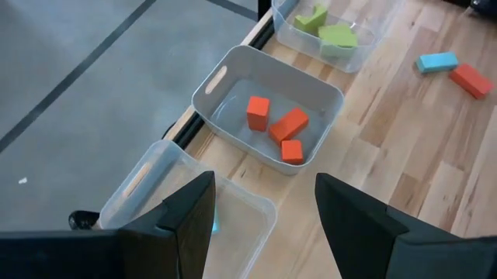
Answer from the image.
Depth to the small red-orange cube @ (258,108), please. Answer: 15 inches.
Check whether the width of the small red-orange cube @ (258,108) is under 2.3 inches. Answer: Yes.
